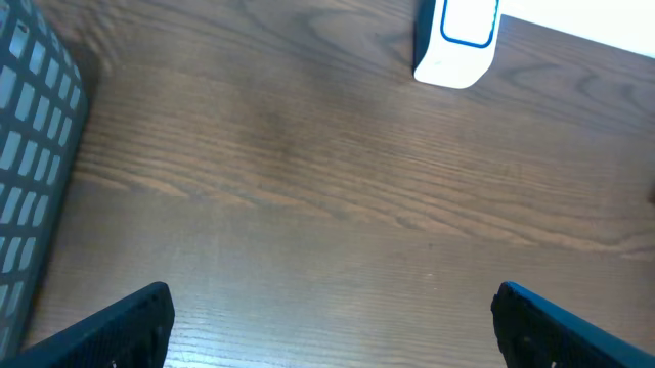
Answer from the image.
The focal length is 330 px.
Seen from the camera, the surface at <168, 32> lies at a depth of 0.391 meters.
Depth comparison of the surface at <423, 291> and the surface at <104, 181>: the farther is the surface at <423, 291>.
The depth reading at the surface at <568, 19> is 0.517 meters.
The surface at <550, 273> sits 0.445 meters from the camera.
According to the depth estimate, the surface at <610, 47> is 0.556 meters from the camera.
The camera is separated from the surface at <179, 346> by 0.333 meters.
